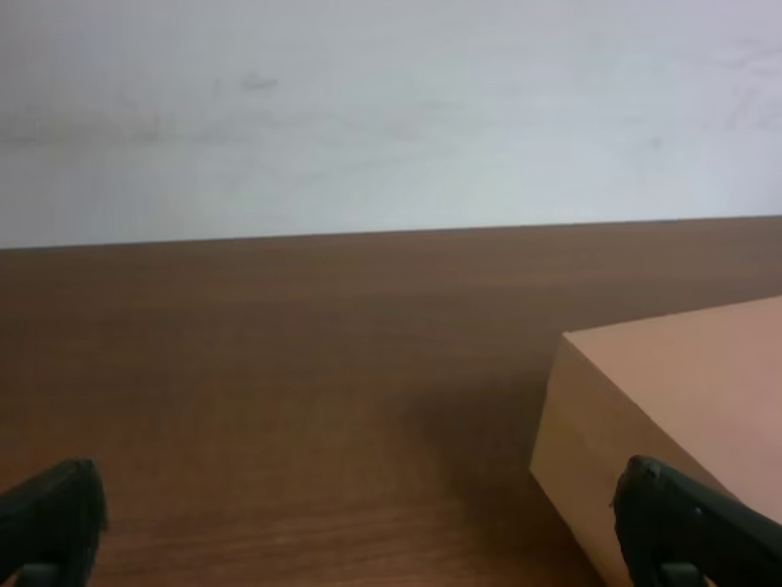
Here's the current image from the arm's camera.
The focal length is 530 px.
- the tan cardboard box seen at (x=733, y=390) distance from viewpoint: 23.2 cm
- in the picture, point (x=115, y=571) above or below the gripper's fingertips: below
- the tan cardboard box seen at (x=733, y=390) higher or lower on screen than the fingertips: higher
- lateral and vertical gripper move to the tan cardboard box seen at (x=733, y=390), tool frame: 16.4 cm to the right, 6.8 cm down
